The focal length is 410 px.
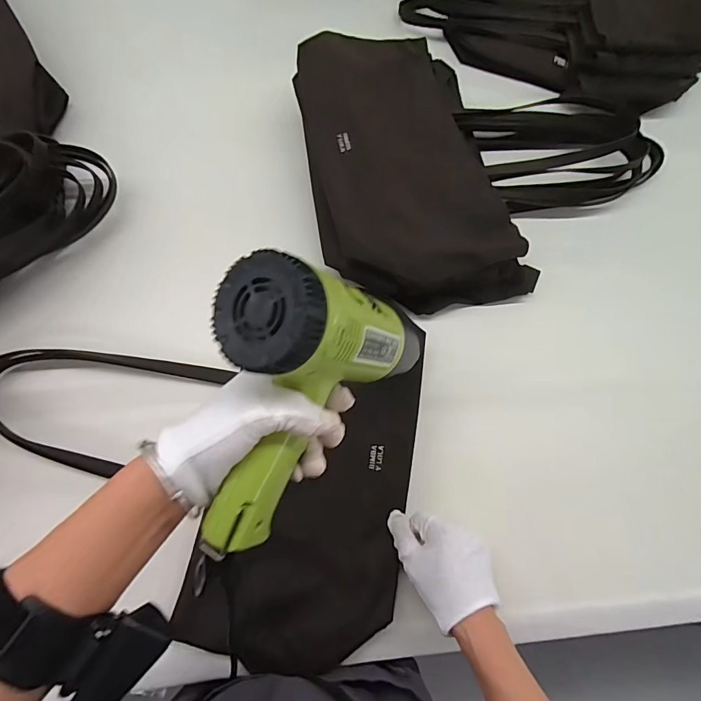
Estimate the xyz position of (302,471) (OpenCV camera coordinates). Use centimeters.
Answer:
(-3.4, 8.5, 28.8)

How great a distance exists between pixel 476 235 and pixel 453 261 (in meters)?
0.04

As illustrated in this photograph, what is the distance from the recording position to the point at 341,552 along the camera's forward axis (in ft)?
1.40

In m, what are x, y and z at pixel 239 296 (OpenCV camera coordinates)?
(-0.063, -0.031, 0.233)

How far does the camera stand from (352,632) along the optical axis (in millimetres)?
408

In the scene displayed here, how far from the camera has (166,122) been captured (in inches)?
25.09

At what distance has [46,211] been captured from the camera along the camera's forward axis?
0.53 m

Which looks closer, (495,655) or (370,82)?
(495,655)

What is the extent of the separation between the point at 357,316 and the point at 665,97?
2.328 feet

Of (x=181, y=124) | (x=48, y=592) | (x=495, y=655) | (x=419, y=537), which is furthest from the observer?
(x=181, y=124)

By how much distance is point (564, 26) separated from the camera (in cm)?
68.4

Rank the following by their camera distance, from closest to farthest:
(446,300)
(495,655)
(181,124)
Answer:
(495,655) < (446,300) < (181,124)

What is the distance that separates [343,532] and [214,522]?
8.18 inches

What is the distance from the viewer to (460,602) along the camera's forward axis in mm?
370

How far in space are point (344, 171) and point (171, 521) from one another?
43.6 centimetres

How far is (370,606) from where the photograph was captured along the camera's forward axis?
1.349 ft

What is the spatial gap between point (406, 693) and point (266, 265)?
0.44 m

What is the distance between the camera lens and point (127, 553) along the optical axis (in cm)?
25.0

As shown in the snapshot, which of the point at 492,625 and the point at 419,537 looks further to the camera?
the point at 419,537

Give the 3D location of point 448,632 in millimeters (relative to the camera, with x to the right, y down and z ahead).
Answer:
(88, 254, 367)

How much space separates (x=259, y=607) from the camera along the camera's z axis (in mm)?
409

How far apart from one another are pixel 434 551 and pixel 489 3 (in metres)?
0.89
